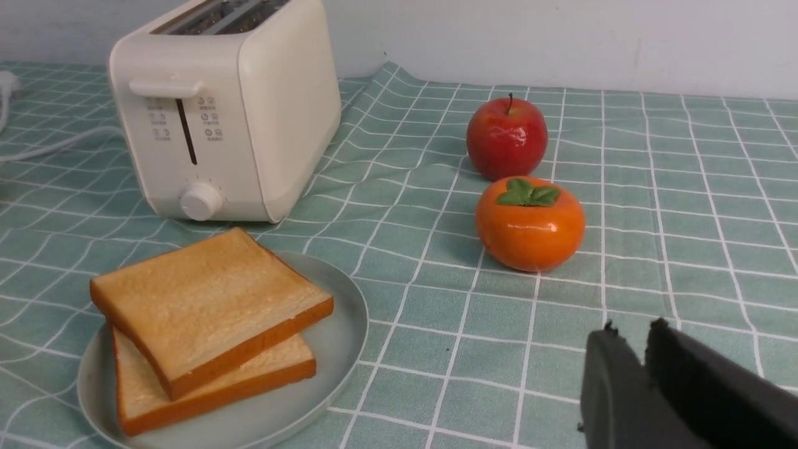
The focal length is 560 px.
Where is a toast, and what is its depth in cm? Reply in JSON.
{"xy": [209, 300], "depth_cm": 38.0}
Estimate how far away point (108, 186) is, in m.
0.60
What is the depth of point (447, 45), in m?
0.70
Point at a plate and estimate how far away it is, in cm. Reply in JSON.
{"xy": [337, 349], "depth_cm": 38.5}
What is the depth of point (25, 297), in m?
0.45
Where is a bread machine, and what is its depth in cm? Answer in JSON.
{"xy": [230, 106], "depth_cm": 44.1}
